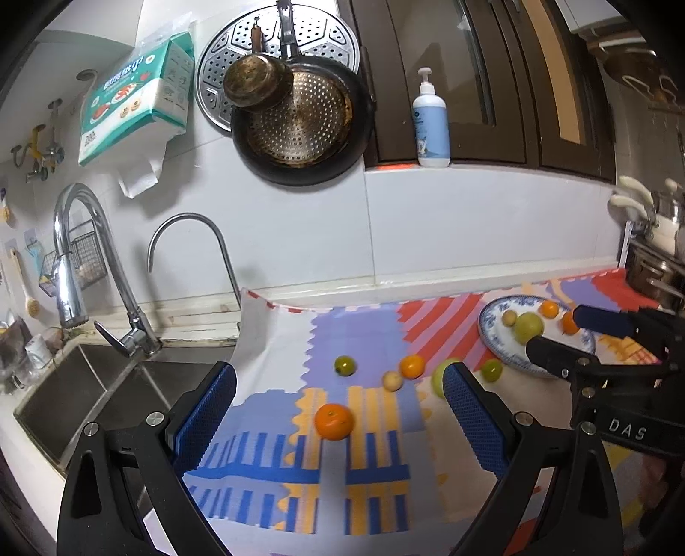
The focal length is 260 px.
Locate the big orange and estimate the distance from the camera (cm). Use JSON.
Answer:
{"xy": [334, 420], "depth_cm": 24.4}

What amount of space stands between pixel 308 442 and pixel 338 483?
2.43 inches

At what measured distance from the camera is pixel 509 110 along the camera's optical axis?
1.203 ft

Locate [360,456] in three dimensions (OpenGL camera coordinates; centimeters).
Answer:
(2.2, -16.9, -22.9)

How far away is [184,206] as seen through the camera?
1.384ft

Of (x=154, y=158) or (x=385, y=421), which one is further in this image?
(x=154, y=158)

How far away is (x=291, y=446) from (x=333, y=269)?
311 millimetres

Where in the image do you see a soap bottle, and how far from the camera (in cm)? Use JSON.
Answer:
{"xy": [432, 124], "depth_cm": 35.5}

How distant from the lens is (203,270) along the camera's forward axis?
1.583ft

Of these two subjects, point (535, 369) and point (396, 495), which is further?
point (535, 369)

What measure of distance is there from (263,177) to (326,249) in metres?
0.166

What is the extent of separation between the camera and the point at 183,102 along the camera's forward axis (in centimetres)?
30.0

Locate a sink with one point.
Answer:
(86, 401)

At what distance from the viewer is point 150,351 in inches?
18.00

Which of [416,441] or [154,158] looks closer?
[416,441]

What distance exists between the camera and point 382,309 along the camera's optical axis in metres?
0.473

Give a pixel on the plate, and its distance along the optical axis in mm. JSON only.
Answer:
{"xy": [491, 337], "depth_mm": 341}

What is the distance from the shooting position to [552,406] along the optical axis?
0.217 meters

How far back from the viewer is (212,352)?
1.490ft

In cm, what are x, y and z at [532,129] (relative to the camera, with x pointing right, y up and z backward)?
(42.2, 35.2, -37.6)

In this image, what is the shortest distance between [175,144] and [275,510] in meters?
0.570
